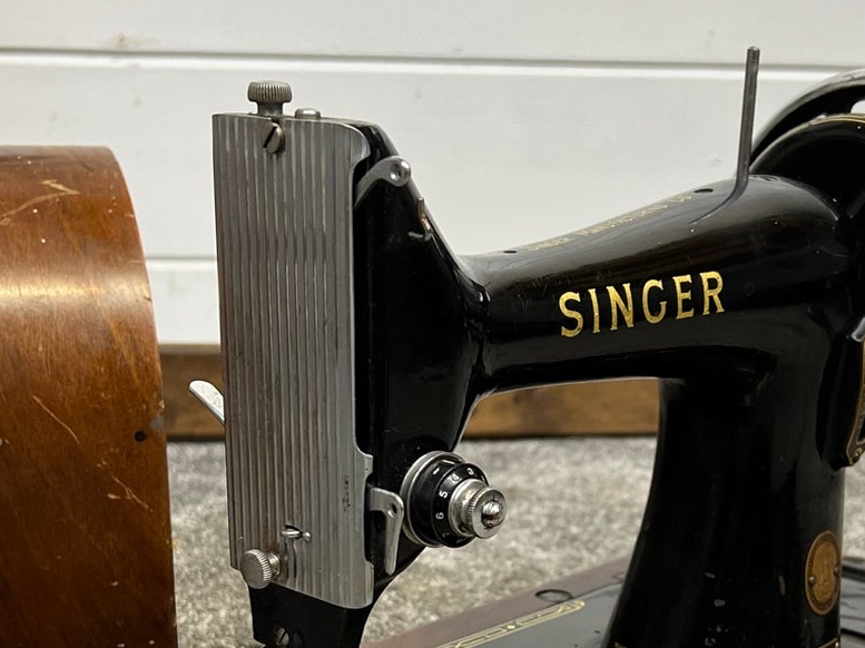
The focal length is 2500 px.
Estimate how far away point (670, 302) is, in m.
0.682
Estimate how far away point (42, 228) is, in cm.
77.7
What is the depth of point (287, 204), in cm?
58.2
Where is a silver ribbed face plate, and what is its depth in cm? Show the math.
Location: (293, 350)
Edges: (275, 118), (310, 595)
Span in pixels = √((310 - 275)² + (595 - 118)²) = 478 px
Physical span ≈ 11.4 cm
Distance from the camera = focal length × physical span / span in pixels = 2500 × 11.4 / 478 = 59.6 cm
